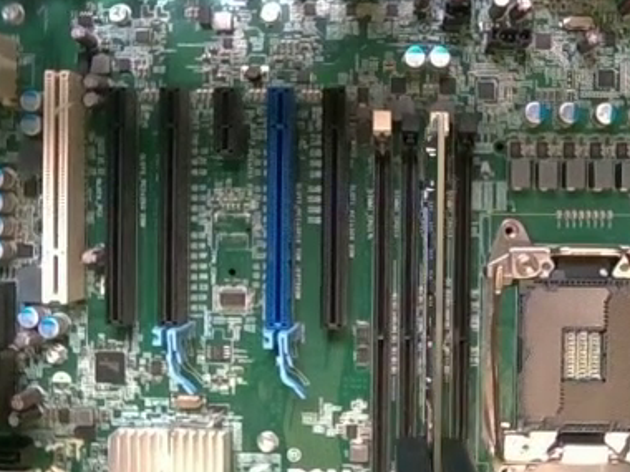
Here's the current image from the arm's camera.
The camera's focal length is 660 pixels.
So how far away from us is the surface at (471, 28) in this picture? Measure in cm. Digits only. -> 24.4
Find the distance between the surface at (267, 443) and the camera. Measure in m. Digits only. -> 0.256
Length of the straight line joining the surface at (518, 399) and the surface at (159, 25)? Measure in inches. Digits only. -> 7.9
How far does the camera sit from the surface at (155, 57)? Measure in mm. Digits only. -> 258
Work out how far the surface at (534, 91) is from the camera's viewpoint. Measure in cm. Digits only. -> 24.2
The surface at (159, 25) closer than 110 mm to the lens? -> no
